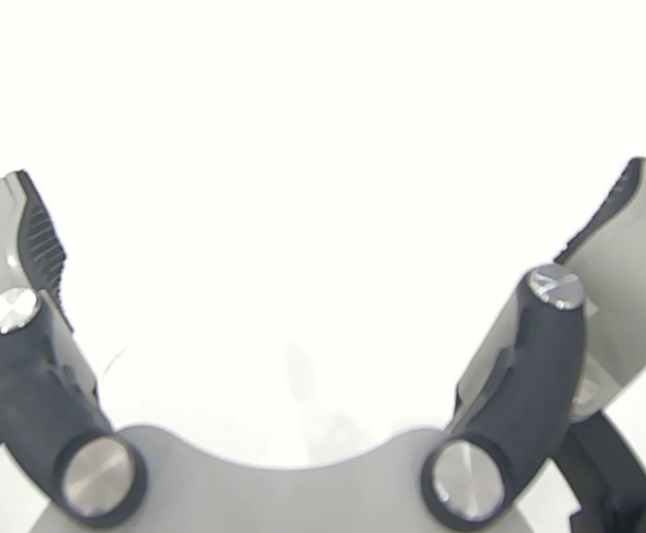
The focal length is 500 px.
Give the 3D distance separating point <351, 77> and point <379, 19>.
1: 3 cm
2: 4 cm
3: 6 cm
3
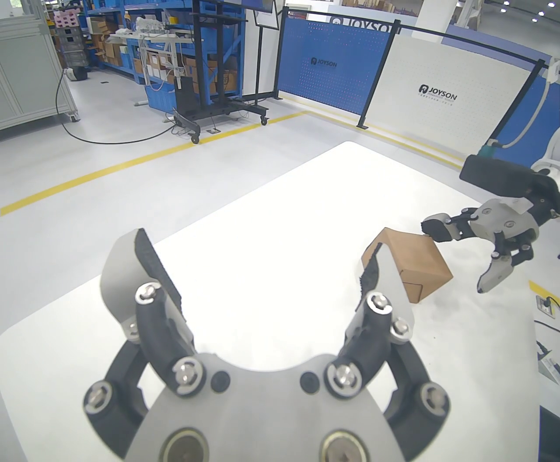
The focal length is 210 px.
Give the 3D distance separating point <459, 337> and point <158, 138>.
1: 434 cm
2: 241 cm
2
